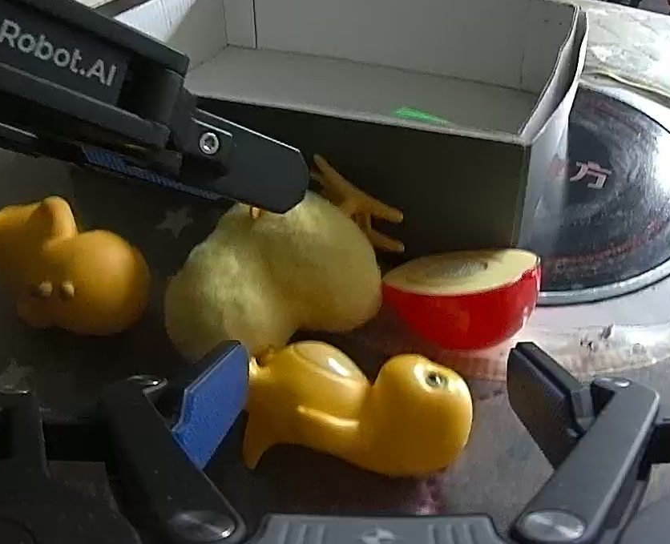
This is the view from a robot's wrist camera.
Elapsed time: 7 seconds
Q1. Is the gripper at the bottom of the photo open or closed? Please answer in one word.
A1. Open

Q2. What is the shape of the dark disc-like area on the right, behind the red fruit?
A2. Round

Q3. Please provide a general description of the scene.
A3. Several toys, including a fuzzy yellow chick, smooth yellow and orange figures and a halved red fruit, lie on a dark surface in front of an open box. The dark jaws of a gripper are visible at the bottom, and part of a black robotic arm extends in from the upper left.

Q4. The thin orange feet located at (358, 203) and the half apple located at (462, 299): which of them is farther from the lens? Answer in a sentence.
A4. The thin orange feet is the farther one.

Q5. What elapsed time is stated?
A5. The stated elapsed time is 7 seconds.

